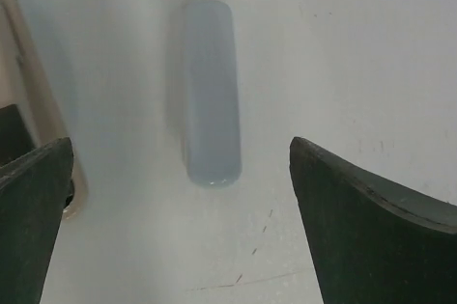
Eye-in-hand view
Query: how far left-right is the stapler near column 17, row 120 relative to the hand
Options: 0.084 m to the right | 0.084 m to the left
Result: 0.084 m to the left
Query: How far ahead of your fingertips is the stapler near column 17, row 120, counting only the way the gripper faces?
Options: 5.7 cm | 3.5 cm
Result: 3.5 cm
